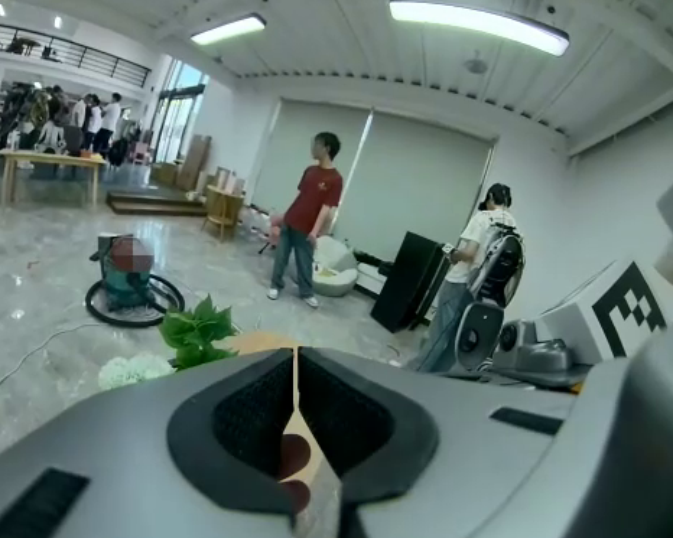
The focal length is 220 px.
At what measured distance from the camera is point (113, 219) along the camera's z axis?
1892mm

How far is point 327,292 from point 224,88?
4648mm

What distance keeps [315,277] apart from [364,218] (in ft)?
3.936

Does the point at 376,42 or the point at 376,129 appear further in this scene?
the point at 376,129

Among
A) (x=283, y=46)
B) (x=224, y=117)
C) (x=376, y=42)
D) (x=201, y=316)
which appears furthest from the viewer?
(x=224, y=117)

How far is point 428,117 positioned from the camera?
8.137 feet

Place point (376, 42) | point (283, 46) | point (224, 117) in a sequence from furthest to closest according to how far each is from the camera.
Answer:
1. point (224, 117)
2. point (283, 46)
3. point (376, 42)

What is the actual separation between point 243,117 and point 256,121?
1.211ft

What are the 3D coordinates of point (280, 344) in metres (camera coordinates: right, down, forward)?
(-0.233, 0.333, 0.925)

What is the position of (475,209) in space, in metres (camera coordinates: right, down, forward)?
(1.846, -0.716, 2.651)

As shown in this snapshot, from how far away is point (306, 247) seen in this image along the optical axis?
205.0 centimetres

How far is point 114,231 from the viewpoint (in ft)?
5.649

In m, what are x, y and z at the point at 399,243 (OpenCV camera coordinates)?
(0.881, -0.349, 3.057)

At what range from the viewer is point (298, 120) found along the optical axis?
316.8 centimetres

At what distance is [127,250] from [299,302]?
5.295 feet

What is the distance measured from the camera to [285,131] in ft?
10.728

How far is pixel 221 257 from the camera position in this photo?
2407 mm

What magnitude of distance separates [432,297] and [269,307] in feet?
6.100

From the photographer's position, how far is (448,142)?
2.605 m

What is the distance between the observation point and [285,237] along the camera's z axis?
6.736 ft

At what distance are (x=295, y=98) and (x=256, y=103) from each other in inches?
33.74

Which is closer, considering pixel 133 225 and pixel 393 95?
pixel 133 225

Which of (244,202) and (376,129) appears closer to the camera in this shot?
(376,129)
